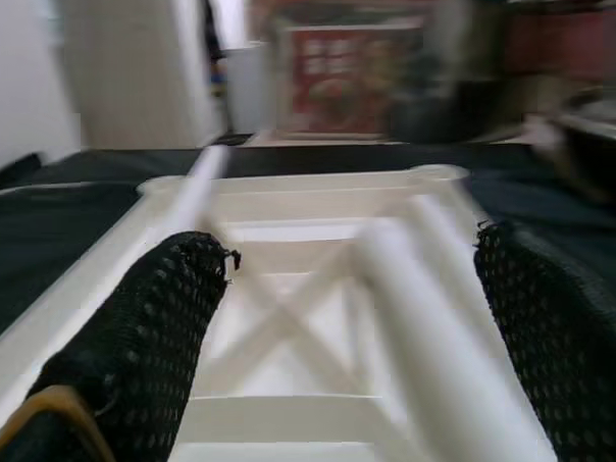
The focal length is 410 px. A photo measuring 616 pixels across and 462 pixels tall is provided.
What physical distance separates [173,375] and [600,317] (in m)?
0.07

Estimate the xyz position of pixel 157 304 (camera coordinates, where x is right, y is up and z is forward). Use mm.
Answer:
(-25, -12, 69)

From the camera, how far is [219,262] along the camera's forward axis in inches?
3.82

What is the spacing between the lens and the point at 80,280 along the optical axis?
289 mm

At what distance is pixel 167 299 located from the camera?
0.07 m

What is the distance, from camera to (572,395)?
65 millimetres

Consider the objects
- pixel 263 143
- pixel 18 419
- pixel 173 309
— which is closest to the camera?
pixel 18 419

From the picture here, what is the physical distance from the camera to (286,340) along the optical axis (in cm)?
24.6

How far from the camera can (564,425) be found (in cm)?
6.7

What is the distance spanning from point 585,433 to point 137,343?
6.8 cm

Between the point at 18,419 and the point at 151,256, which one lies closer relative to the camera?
the point at 18,419

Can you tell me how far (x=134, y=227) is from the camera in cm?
36.4

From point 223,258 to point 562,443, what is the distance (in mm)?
74

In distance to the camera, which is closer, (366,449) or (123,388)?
(123,388)

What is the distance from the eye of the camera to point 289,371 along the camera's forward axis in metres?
0.23

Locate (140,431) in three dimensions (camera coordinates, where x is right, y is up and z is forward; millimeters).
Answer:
(-25, -30, 61)

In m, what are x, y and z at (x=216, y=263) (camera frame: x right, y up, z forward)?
(-0.021, -0.007, 0.095)

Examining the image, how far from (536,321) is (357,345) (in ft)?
0.56

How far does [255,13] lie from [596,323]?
2.565 feet

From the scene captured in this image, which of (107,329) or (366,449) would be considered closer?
(107,329)

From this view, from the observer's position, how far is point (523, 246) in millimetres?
80

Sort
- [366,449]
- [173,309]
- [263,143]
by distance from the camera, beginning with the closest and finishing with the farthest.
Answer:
[173,309], [366,449], [263,143]
